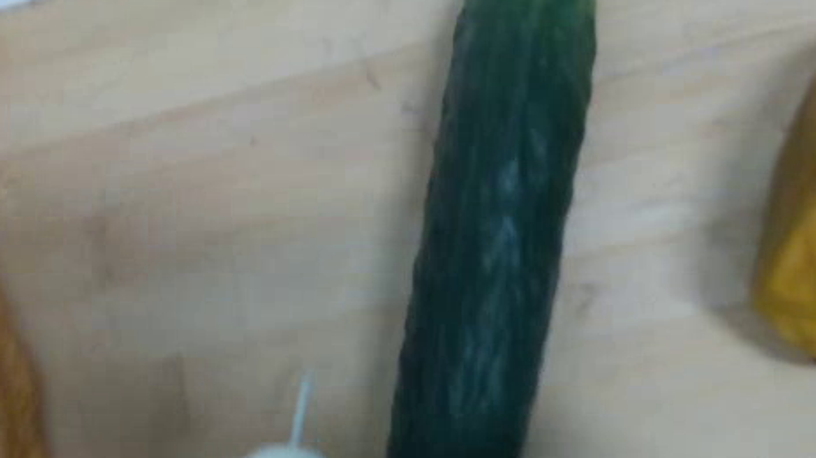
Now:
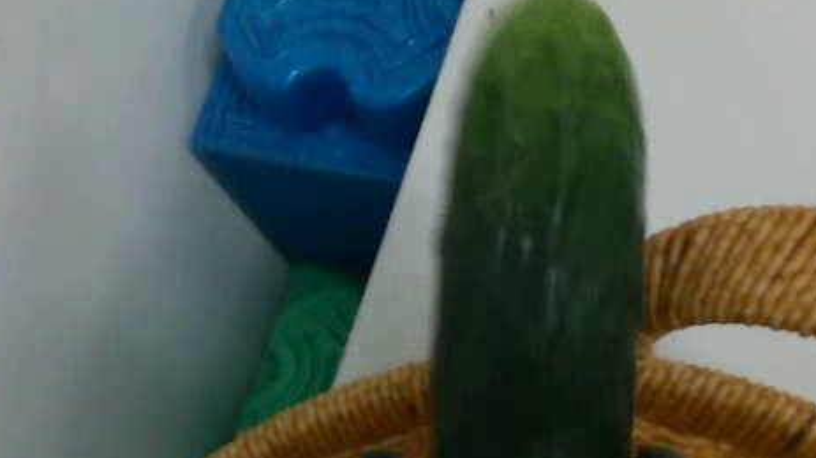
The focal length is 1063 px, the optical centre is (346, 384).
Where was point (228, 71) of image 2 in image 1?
out of view
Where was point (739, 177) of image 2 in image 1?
out of view
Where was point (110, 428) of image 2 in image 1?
out of view
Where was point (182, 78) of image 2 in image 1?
out of view
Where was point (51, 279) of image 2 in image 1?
out of view
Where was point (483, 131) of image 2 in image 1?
moved
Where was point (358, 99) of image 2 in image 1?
out of view
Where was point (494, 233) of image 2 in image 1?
moved
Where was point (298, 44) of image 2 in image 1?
out of view
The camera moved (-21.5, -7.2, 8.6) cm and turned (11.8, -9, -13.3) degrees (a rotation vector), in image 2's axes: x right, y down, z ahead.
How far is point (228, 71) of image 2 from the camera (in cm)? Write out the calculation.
In image 1: out of view, so can't triangulate
Depth by eye ≈ 56.9 cm
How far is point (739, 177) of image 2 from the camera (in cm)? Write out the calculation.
In image 1: out of view, so can't triangulate
Depth by eye ≈ 31.7 cm
